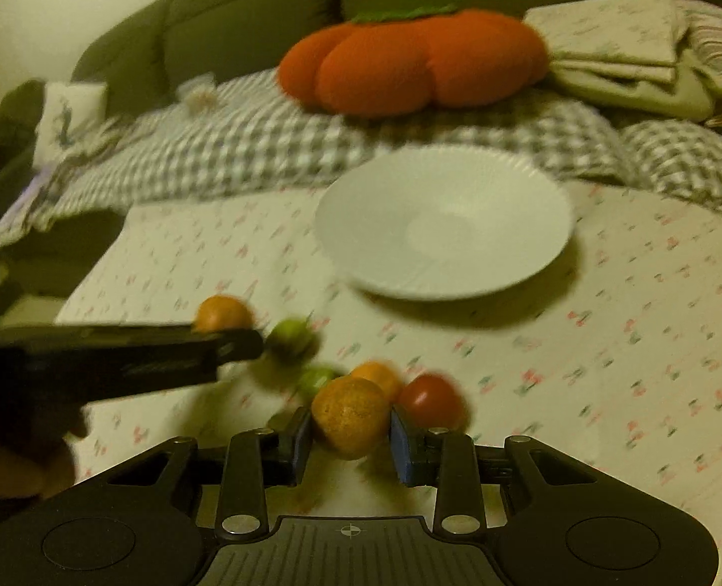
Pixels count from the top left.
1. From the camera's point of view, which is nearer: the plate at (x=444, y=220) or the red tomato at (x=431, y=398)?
the red tomato
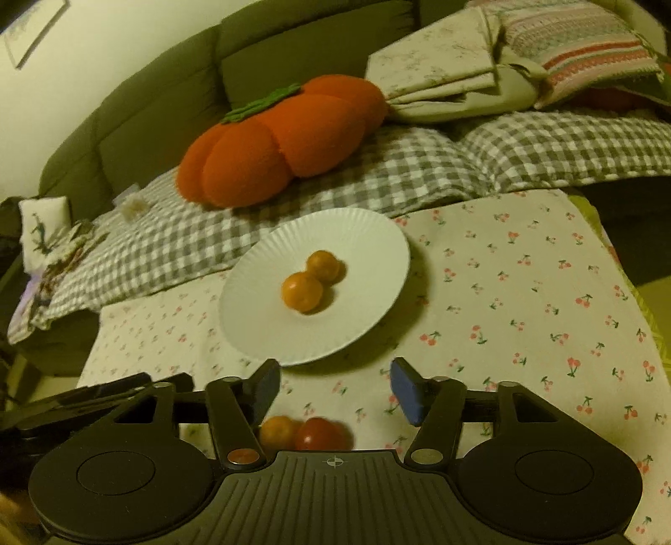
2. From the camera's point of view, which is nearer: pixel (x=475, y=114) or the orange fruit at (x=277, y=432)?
the orange fruit at (x=277, y=432)
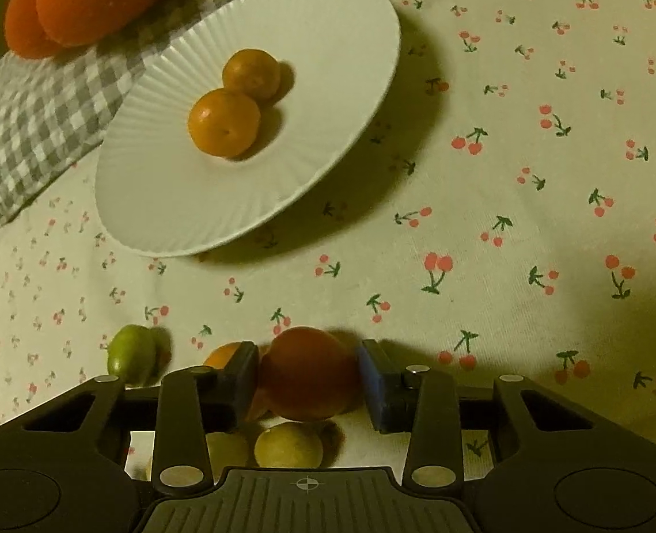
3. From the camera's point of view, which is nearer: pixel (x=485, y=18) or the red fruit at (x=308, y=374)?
the red fruit at (x=308, y=374)
